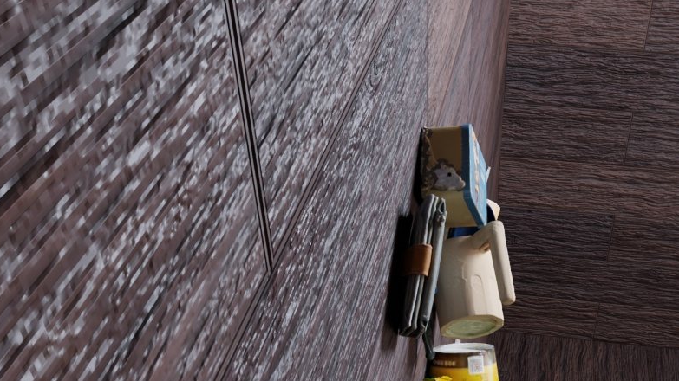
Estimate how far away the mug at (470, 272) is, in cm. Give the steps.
Opposite edges: (489, 222), (489, 334)
Actual size ≈ 13.6 cm
Size in the image = 334 − 222 = 112 px
Focal length ≈ 800 px
Distance = focal length × actual size / size in the image = 800 × 13.6 / 112 = 97.1 cm
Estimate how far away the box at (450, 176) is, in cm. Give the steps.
Opposite edges: (454, 126), (454, 227)
Actual size ≈ 11.8 cm
Size in the image = 227 − 126 = 101 px
Distance = focal length × actual size / size in the image = 800 × 11.8 / 101 = 93.5 cm
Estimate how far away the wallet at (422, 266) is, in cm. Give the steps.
Opposite edges: (433, 194), (409, 336)
Actual size ≈ 14.2 cm
Size in the image = √((433 − 409)² + (336 − 194)²) = 144 px
Distance = focal length × actual size / size in the image = 800 × 14.2 / 144 = 78.9 cm
